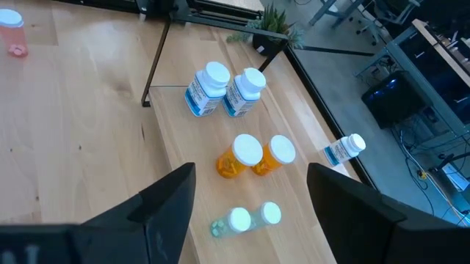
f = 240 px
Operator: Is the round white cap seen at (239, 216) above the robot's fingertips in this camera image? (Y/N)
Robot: N.
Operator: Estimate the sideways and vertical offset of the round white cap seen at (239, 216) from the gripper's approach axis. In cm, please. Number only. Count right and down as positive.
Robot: [-0.5, 12.8]
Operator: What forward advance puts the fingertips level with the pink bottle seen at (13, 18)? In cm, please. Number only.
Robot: 24.3
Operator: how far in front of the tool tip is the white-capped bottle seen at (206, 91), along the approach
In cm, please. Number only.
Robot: 25.0
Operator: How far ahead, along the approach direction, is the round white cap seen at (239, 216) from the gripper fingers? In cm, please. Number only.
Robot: 12.0
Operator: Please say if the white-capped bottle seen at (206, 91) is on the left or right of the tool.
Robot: left
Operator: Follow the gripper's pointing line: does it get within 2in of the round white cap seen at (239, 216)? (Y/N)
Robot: N.
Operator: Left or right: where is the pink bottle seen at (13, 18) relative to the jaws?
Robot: left
